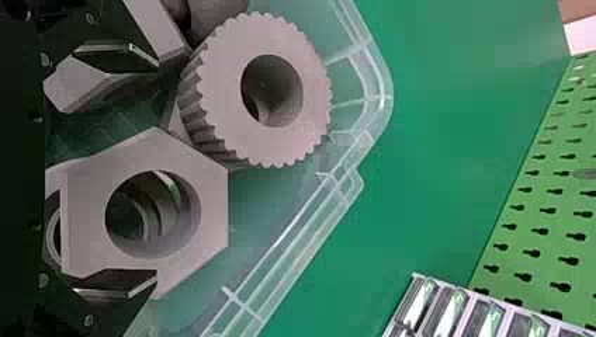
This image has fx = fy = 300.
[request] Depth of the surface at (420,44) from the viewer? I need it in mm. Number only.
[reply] 481
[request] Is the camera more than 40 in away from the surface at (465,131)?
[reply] no
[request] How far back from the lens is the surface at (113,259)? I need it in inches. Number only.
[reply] 6.2
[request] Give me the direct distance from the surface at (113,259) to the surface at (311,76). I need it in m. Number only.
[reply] 0.172
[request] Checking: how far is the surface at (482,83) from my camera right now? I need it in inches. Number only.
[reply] 22.9
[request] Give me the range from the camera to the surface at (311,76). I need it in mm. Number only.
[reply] 227
